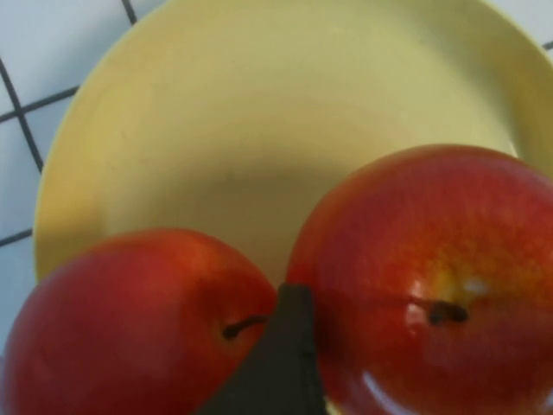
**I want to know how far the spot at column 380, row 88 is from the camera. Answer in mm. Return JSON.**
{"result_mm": 181}

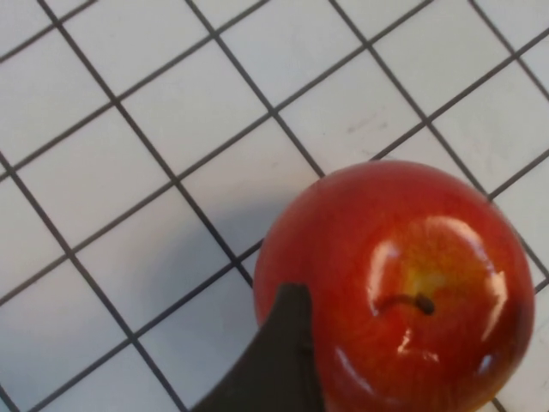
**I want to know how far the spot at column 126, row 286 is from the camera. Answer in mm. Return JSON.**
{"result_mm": 200}

